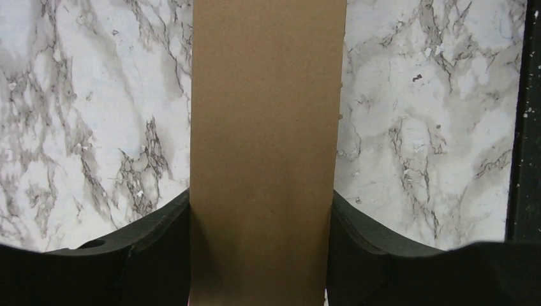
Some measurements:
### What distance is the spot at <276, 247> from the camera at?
Estimated at 11.6 cm.

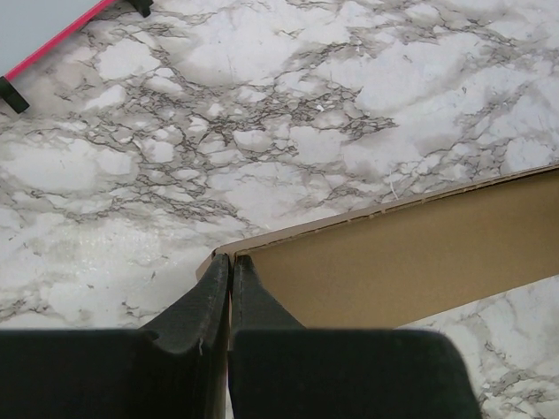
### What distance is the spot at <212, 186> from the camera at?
Estimated at 37.1 cm.

